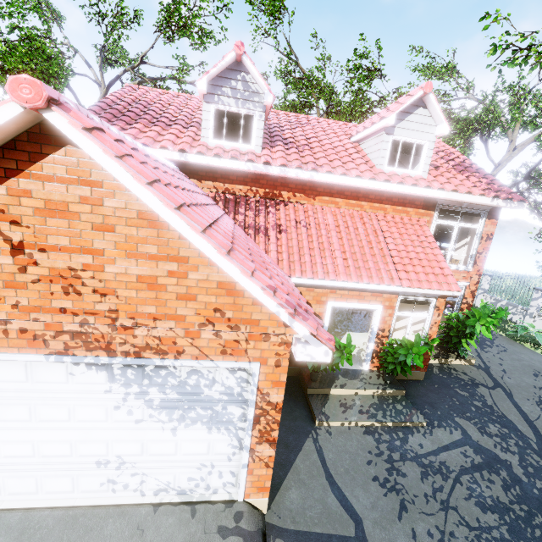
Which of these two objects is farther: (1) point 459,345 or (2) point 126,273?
(1) point 459,345

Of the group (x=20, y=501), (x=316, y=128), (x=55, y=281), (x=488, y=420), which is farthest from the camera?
(x=316, y=128)

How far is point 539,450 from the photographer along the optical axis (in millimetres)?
6793

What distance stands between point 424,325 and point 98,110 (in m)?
13.2

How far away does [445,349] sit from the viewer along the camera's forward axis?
1133 cm

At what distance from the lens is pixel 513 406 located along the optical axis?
27.7ft

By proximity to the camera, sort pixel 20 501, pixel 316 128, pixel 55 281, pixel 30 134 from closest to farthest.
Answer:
pixel 30 134 < pixel 55 281 < pixel 20 501 < pixel 316 128

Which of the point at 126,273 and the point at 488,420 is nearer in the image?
the point at 126,273

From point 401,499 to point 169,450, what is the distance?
14.7 feet

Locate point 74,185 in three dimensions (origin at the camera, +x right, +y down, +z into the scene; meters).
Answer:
(-2.24, -0.98, 3.10)

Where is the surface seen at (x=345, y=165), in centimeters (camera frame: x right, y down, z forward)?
(256, -364, 937)

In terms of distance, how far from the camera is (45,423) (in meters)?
3.86

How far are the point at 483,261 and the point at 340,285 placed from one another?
7247mm

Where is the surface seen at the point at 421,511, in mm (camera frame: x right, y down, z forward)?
(2769, 4438, 4992)

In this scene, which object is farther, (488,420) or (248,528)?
(488,420)

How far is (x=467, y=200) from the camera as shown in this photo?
9.48 m

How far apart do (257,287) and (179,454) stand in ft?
10.2

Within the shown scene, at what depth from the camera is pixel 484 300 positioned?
18.5m

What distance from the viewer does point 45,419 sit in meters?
3.85

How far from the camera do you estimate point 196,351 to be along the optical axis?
3770 mm

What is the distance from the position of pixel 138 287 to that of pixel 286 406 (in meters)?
5.53

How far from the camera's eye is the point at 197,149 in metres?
8.05

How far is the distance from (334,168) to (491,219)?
670 centimetres
